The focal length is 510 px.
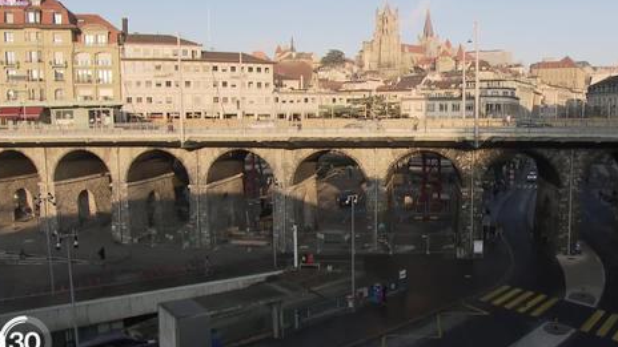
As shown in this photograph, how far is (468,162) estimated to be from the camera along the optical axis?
145ft

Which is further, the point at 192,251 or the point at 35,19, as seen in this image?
the point at 35,19

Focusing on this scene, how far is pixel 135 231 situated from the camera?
56014mm

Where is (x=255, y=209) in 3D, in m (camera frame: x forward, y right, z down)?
(63.44, -6.53, 4.39)

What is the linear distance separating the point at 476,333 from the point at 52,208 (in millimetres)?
46115

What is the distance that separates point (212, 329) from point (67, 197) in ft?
123

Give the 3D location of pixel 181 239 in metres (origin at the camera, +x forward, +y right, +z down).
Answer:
(55.30, -13.34, 7.01)

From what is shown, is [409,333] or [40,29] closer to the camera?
[409,333]

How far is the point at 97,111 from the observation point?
71871 mm

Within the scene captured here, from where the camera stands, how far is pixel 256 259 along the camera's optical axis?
47211 millimetres

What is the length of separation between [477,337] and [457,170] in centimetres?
1826

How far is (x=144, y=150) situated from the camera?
52925 mm

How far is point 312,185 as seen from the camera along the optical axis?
57496mm

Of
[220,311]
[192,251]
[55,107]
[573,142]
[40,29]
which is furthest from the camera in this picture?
[40,29]

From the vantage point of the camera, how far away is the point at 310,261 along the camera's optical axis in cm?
4221

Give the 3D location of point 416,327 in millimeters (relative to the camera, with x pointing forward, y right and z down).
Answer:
(32326, 6829, 9814)

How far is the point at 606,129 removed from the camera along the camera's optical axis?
40.5 metres

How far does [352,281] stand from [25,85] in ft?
227

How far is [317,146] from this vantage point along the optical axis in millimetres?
47333

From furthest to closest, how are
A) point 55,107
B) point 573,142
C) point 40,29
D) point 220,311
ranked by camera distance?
point 40,29 > point 55,107 > point 573,142 > point 220,311

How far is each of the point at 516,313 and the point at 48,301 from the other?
31.2 m

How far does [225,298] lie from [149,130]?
27.0 metres

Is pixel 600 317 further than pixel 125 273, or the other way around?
pixel 125 273
